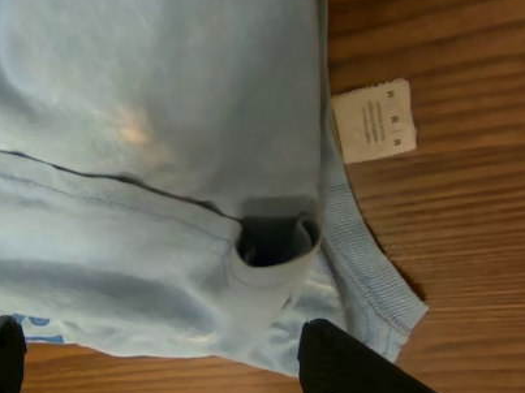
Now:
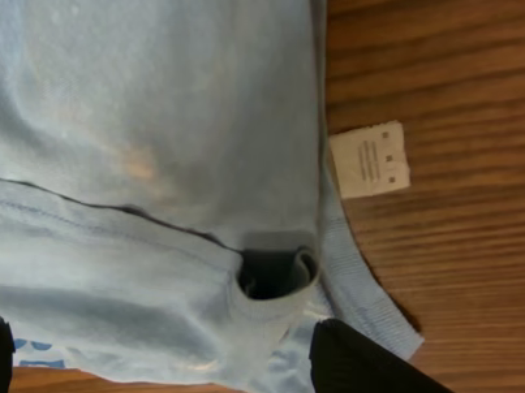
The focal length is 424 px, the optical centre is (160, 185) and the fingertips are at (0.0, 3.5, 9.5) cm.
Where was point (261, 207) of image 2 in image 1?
[260, 172]
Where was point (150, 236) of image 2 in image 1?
[147, 205]
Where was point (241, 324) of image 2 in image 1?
[241, 294]
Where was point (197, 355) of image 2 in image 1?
[196, 327]
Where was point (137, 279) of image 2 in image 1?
[134, 250]
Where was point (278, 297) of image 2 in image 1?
[278, 264]
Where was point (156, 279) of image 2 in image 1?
[154, 250]
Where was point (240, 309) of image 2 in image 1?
[240, 278]
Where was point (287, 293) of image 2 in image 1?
[288, 260]
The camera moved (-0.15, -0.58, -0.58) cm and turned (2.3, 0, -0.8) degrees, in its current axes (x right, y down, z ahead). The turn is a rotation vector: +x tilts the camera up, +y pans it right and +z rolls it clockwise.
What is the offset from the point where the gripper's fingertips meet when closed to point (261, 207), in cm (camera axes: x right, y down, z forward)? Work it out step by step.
Same point in image 1: (260, 172)
Lens distortion: small
Without the rotation = (260, 172) rotated by (-2.3, 0, 0.8) degrees = (260, 190)
Parallax in y = 190 - 207 = -17 px
Pixels from centre = 190 - 185 = 5 px
Depth = (focal length * move down - pixels from centre * move ahead) / parallax = (424 * (-0.58) - 5 * (-0.58)) / (-17) = (-245.92 - (-2.9)) / (-17) = -243.02 / (-17) = 14.3 cm
Right of the camera = (x - centre x) * depth / focal length = (261 - 160) * 14.3 / 424 = 3.4 cm
Down from the camera = (y - centre y) * depth / focal length = (207 - 185) * 14.3 / 424 = 0.7 cm
Offset = (right, down, depth) - fingertips = (3.4, 0.7, 14.3) - (0.0, 3.5, 9.5) = (3.4, -2.8, 4.8) cm
Between the fingers? no
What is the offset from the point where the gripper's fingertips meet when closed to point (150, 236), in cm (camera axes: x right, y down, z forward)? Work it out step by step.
Same point in image 1: (147, 205)
Lens distortion: small
Without the rotation = (147, 205) rotated by (-2.3, 0, 0.8) degrees = (147, 222)
Parallax in y = 222 - 236 = -14 px
Pixels from centre = 222 - 185 = 37 px
Depth = (focal length * move down - pixels from centre * move ahead) / parallax = (424 * (-0.58) - 37 * (-0.58)) / (-14) = (-245.92 - (-21.46)) / (-14) = -224.46 / (-14) = 16.0 cm
Right of the camera = (x - centre x) * depth / focal length = (150 - 160) * 16.0 / 424 = -0.4 cm
Down from the camera = (y - centre y) * depth / focal length = (236 - 185) * 16.0 / 424 = 1.9 cm
Offset = (right, down, depth) - fingertips = (-0.4, 1.9, 16.0) - (0.0, 3.5, 9.5) = (-0.4, -1.6, 6.5) cm
Between the fingers? no
